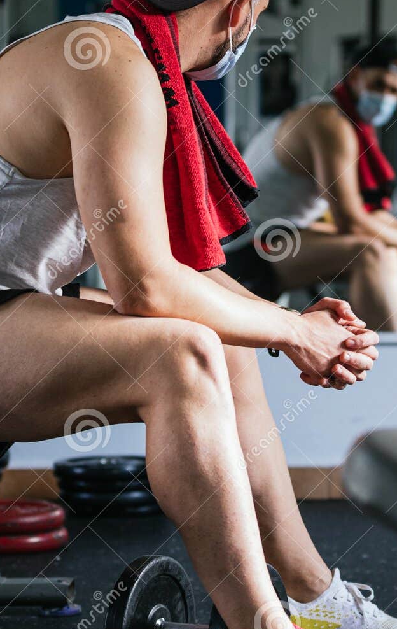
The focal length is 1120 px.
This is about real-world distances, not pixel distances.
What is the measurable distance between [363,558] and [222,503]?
1.30 metres

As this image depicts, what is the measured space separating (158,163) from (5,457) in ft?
5.45

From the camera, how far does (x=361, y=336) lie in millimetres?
1716

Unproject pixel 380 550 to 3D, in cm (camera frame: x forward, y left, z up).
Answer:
(279, -46, -59)

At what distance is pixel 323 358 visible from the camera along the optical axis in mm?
1676

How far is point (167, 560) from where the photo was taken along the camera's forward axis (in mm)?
1782

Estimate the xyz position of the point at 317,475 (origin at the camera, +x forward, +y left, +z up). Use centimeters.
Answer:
(338, -36, -49)

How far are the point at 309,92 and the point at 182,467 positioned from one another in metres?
1.96

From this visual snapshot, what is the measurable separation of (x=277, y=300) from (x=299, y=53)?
0.71 metres

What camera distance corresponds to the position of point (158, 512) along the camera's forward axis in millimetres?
3241

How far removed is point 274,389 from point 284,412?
76 mm

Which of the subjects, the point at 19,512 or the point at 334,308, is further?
the point at 19,512

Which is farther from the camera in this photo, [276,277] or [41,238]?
[276,277]

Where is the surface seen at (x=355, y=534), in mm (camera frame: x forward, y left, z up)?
(2946, -416, -581)

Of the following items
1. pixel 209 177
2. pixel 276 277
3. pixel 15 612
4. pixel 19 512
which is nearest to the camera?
pixel 209 177

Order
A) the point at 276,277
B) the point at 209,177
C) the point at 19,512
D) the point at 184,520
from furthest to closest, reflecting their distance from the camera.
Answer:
the point at 276,277 > the point at 19,512 > the point at 209,177 > the point at 184,520

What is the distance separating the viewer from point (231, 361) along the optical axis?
185 centimetres

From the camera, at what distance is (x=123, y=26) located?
5.40ft

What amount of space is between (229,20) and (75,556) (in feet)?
4.90

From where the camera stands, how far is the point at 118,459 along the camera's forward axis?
318 cm

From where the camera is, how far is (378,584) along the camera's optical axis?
97.3 inches

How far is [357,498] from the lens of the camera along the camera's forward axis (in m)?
0.67

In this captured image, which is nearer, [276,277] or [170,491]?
[170,491]
